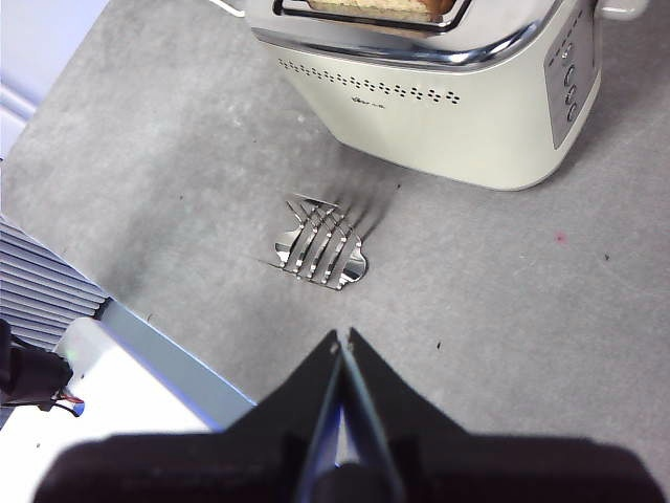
1. camera to the spot at x=562, y=137 distance pls
Give it in meters. Leave out the unit.
0.368
2. Which is farther from the spot the photo was taken from, the rack at x=320, y=246 or the toaster at x=440, y=94?
rack
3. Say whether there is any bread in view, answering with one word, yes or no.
Yes
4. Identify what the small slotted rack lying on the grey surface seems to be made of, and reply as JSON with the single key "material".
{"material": "metal"}
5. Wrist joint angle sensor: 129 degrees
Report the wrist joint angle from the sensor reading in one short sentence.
The wrist joint angle is 129 degrees.
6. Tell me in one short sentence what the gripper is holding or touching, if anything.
The gripper doesn't appear to be holding or touching anything.
